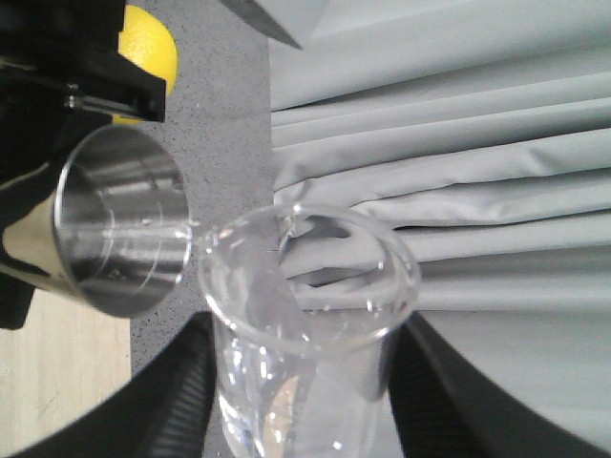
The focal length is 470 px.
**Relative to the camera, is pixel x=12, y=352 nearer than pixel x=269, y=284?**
No

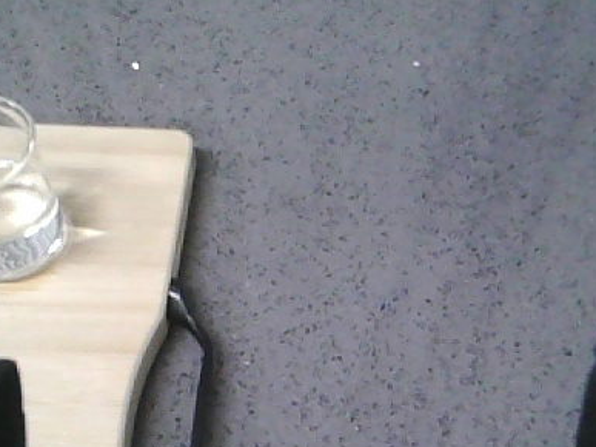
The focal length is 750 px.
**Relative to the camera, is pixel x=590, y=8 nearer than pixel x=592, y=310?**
No

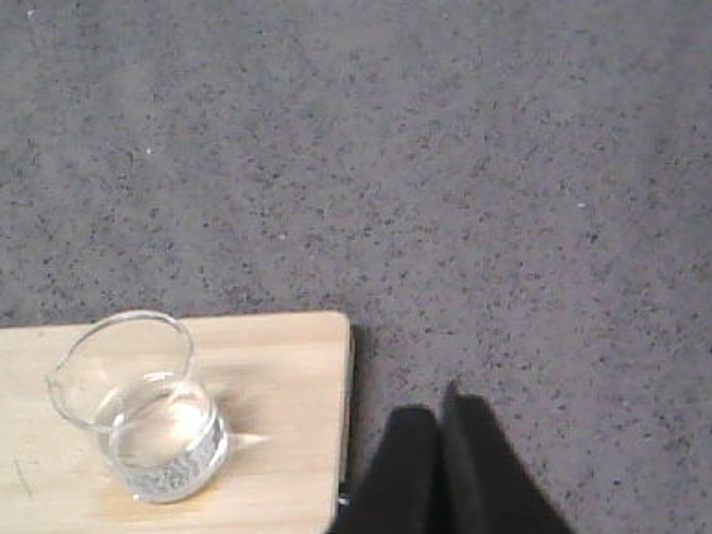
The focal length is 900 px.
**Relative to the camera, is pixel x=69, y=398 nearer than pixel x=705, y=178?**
Yes

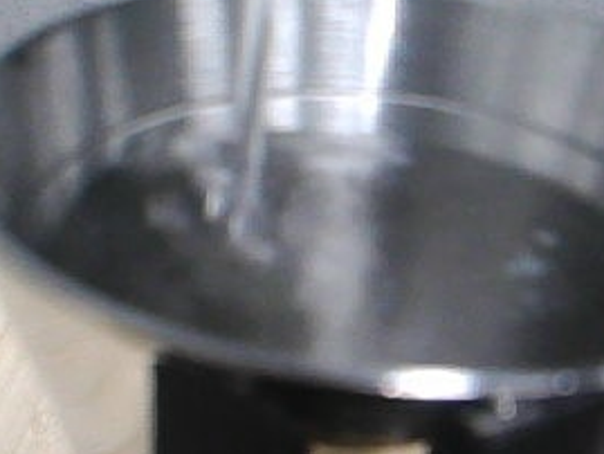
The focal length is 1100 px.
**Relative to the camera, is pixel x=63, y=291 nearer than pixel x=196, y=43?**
Yes

